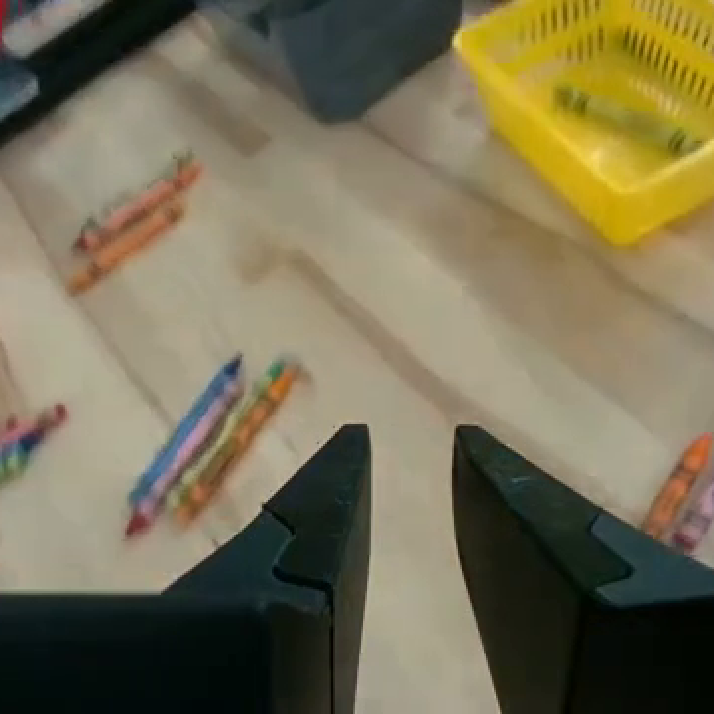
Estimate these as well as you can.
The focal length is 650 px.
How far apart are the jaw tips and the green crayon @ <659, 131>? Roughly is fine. From the fingertips, the distance to the green crayon @ <659, 131> comes to 304mm.
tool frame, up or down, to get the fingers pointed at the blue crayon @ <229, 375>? To aim directly at the blue crayon @ <229, 375>, the end effector must shift, in its own frame, down.
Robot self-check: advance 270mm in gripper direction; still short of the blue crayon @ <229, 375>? No
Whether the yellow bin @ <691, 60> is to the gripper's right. Yes
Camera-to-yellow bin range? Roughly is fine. The depth of the yellow bin is 337mm.
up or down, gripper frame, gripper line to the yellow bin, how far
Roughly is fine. On the wrist cam picture, the yellow bin is away from where the fingers aim, vertically, by 83mm up.
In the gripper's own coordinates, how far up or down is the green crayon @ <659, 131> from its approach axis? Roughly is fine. For the arm to point straight at the green crayon @ <659, 131>, its up/down shift in the gripper's frame is 48mm up.
